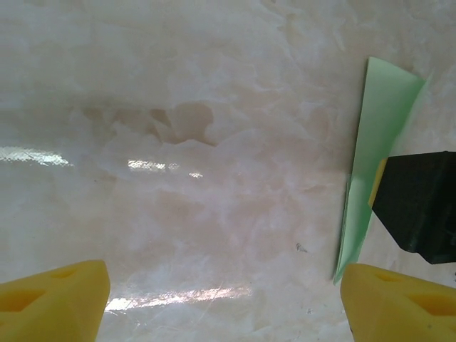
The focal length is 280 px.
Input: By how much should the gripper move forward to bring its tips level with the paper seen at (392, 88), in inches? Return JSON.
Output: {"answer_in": 7.4}
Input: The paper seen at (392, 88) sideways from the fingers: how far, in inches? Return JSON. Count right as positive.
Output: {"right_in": 5.8}
